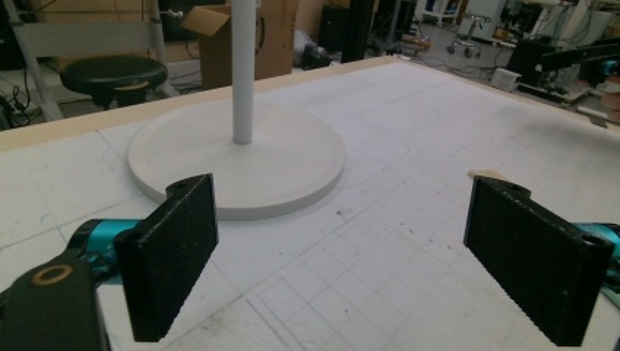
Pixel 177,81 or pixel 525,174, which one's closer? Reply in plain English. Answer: In this photo, of pixel 525,174 and pixel 177,81, the one closer to the camera is pixel 525,174.
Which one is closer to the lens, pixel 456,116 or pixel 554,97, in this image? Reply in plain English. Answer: For pixel 456,116 versus pixel 554,97, closer to the camera is pixel 456,116.
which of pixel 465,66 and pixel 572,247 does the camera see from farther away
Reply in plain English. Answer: Out of pixel 465,66 and pixel 572,247, the one further from the camera is pixel 465,66.
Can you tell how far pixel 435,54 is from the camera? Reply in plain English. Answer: Pixel 435,54 is at a depth of 3.62 metres.
